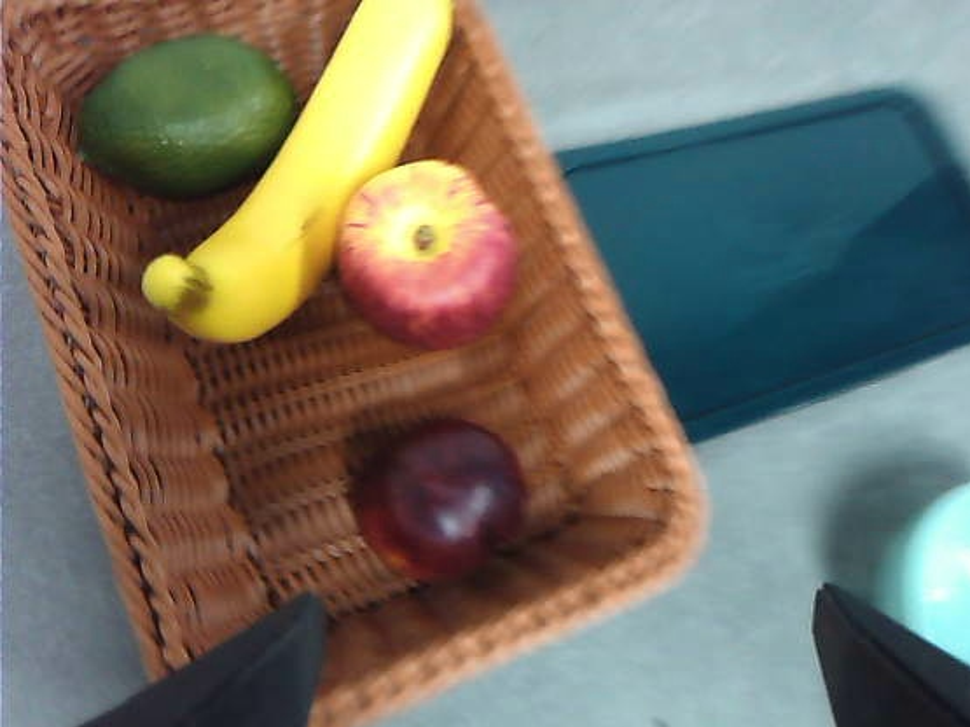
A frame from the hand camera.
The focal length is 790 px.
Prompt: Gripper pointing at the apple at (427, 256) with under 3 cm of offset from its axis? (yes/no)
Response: no

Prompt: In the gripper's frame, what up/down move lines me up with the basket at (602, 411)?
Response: It's 3.9 cm down in the gripper's frame.

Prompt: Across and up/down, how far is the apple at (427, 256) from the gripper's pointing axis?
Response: The gripper should go 5.5 cm left and 2.5 cm up.

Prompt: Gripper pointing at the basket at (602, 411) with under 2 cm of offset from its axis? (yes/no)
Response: no

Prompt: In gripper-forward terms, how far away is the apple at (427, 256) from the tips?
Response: Around 19.2 cm forward.

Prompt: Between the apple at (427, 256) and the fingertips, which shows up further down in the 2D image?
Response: The fingertips are further down in the 2D image.

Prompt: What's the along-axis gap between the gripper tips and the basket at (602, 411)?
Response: 19.9 cm along the approach axis.

